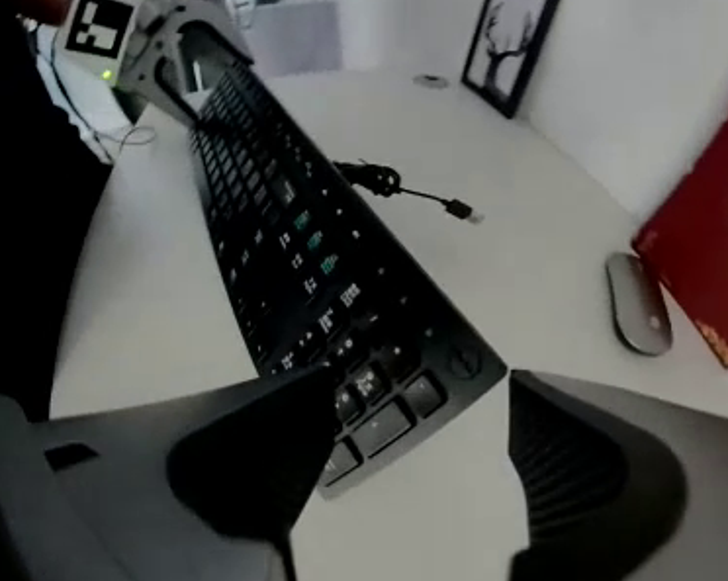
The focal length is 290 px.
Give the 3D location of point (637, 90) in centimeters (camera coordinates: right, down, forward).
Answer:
(29.5, -20.9, 18.9)

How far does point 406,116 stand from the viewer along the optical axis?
0.379 metres

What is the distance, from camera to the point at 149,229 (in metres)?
0.305

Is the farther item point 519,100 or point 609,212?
point 519,100

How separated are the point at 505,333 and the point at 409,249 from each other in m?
0.111

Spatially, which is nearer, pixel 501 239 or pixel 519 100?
pixel 501 239

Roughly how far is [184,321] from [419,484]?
8.68 inches

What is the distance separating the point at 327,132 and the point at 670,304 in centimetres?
45.9

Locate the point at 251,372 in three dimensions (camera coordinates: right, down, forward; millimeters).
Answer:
(-84, 62, 224)

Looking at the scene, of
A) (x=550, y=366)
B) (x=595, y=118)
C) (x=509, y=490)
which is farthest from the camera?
(x=595, y=118)

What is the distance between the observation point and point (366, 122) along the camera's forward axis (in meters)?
0.376

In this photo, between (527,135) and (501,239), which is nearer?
(501,239)

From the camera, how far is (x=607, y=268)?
0.228 meters

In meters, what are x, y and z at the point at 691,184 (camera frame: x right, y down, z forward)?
(0.290, -0.080, 0.154)

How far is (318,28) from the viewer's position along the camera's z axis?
1.093 meters

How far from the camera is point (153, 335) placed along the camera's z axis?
0.247 meters

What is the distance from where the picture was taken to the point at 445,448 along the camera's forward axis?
0.610ft

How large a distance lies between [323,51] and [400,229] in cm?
147.0

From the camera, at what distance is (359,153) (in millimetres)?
341

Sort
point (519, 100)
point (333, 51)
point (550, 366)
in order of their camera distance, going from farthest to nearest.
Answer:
point (333, 51) > point (519, 100) > point (550, 366)

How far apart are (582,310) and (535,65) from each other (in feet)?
1.157

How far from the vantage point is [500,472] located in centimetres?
17.3

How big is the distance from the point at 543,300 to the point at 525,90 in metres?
0.334
